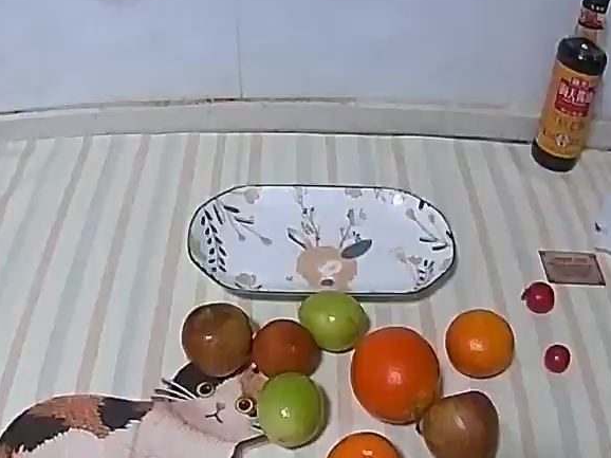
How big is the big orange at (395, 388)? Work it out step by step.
True span ≈ 8.0 cm
Edge pixels: (395, 327), (395, 423)
Apparent span = 423 - 327 = 96 px
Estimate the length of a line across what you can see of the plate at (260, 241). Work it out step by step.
True span ≈ 27.9 cm
Edge pixels: (187, 239), (453, 242)
Apparent span = sqrt((453 - 187)^2 + (242 - 239)^2) = 266 px
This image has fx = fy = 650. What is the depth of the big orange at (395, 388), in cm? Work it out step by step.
Distance from the camera = focal length * true span / apparent span = 650 * 8.0 / 96 = 54.2 cm
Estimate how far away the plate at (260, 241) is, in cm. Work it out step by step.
Distance from the camera = focal length * true span / apparent span = 650 * 27.9 / 266 = 68.2 cm
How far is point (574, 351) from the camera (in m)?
0.583
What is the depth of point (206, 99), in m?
0.794
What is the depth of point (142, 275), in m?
0.669
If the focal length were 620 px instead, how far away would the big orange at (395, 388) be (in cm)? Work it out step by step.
Distance from the camera = focal length * true span / apparent span = 620 * 8.0 / 96 = 51.7 cm
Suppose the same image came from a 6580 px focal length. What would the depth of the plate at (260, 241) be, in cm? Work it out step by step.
Distance from the camera = focal length * true span / apparent span = 6580 * 27.9 / 266 = 690.2 cm
